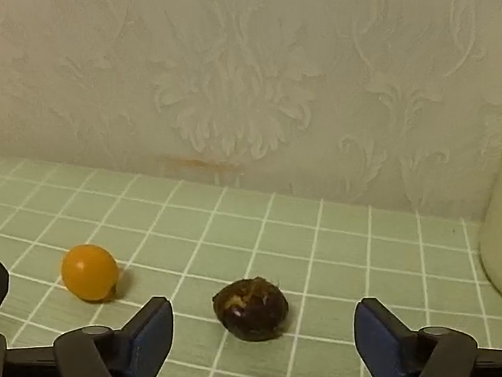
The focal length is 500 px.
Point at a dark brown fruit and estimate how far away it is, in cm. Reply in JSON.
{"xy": [251, 307], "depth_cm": 25.3}
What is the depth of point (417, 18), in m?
0.328
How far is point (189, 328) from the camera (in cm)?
26.4
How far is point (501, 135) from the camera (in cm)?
35.5
